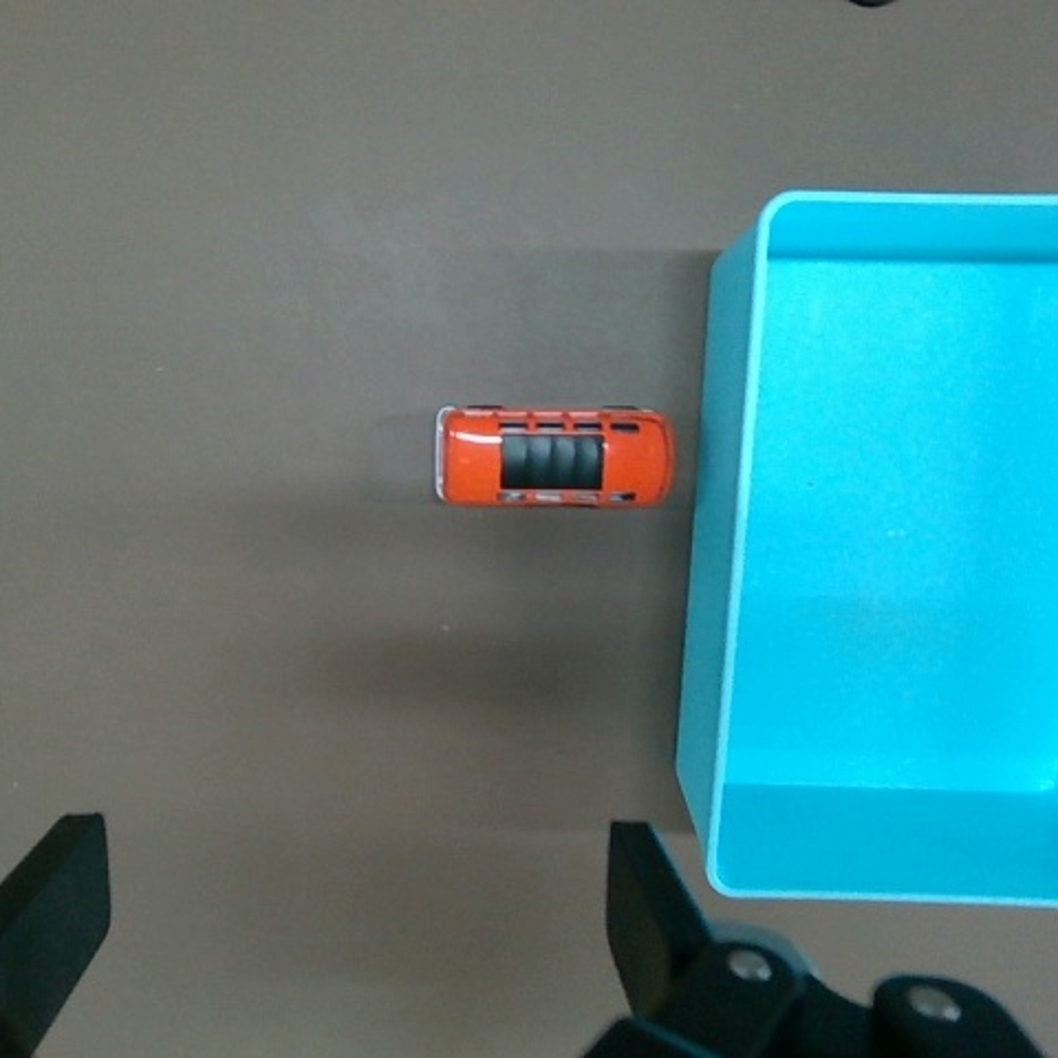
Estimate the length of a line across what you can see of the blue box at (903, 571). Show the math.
Actual size ≈ 32.1 cm
Edge pixels: (898, 897), (909, 194)
Apparent size = √((909 − 898)² + (897 − 194)²) = 703 px
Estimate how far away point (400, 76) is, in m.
0.440
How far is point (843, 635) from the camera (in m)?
0.479
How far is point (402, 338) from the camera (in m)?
0.463
